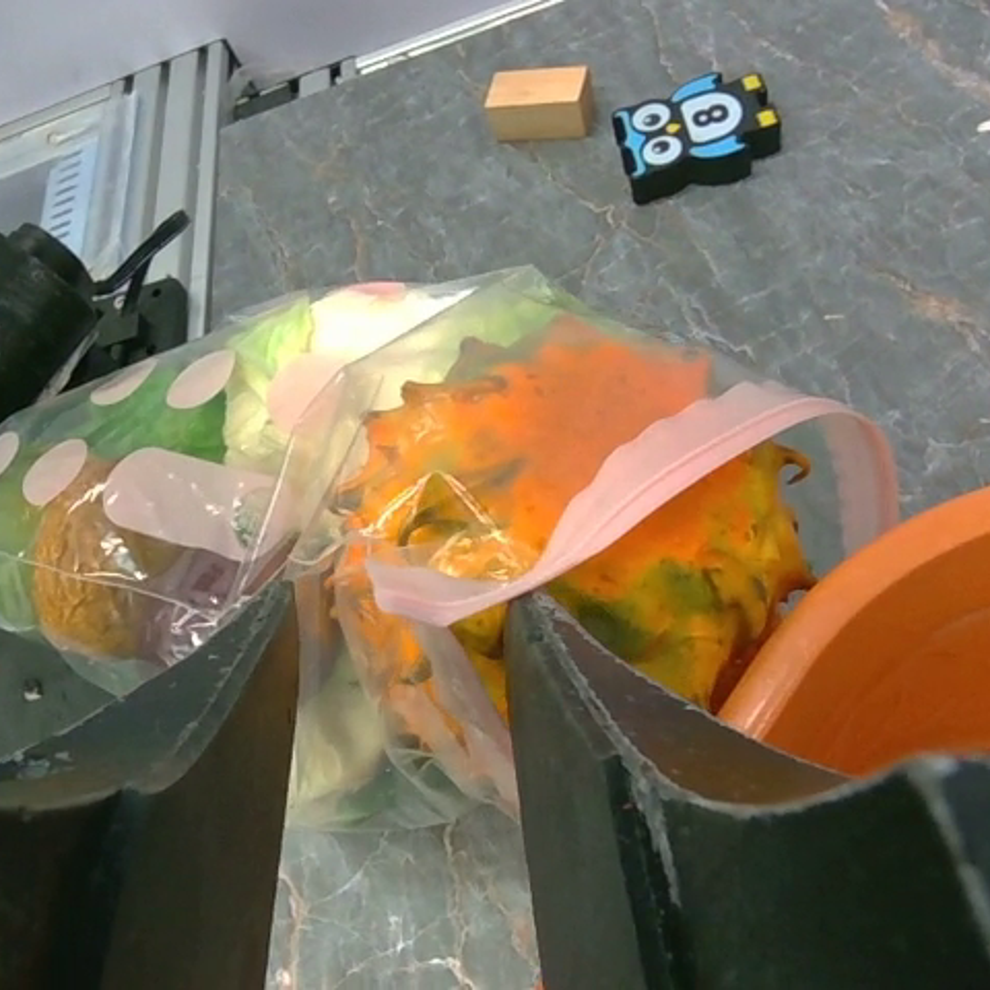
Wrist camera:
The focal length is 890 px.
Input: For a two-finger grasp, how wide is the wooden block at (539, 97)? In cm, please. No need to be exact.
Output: About 3 cm across.
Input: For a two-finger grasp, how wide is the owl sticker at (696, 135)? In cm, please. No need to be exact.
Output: About 7 cm across.
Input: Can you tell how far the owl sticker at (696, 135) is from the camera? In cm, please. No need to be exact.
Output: Around 41 cm.
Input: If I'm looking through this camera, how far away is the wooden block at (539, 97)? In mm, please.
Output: It's roughly 443 mm from the lens.
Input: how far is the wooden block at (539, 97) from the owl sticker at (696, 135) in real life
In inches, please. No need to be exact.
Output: Looks like 3 in.
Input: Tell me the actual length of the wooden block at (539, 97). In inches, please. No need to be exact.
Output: Roughly 2 in.
